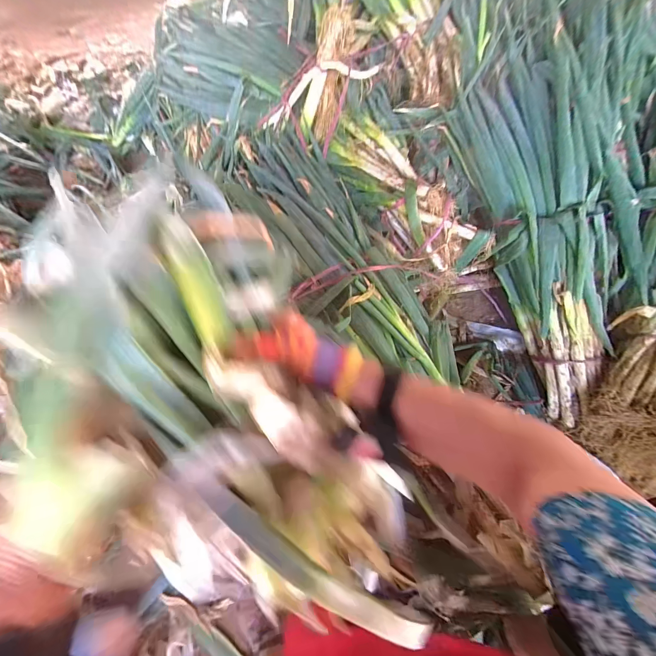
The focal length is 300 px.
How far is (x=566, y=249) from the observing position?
634 mm

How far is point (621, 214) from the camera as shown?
64.8 cm

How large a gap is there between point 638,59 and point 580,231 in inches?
18.64

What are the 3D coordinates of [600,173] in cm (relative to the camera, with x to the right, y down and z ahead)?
(57.4, -32.6, 63.1)

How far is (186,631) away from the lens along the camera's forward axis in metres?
0.584

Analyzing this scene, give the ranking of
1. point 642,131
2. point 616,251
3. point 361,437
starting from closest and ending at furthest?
point 361,437 → point 616,251 → point 642,131

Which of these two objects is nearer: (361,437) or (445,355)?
(361,437)

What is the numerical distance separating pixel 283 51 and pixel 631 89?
88.0 centimetres

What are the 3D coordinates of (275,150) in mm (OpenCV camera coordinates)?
(-132, -444, 751)

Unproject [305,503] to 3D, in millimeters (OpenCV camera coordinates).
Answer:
(-21, 164, 279)

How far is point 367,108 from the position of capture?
2.486ft

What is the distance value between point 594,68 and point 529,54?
139 millimetres

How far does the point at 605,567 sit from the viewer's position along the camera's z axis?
0.549ft

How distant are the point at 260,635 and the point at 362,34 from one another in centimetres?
140.8

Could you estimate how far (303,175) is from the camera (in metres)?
0.719

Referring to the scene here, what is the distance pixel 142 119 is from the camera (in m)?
1.257

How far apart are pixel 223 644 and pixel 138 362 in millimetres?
685

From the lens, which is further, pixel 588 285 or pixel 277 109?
pixel 277 109

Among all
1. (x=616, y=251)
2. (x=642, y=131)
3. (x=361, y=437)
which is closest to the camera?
(x=361, y=437)

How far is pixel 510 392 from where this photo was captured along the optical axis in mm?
756

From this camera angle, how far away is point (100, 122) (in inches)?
54.81

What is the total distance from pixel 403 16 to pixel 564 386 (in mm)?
1018

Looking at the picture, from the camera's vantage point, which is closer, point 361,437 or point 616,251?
point 361,437
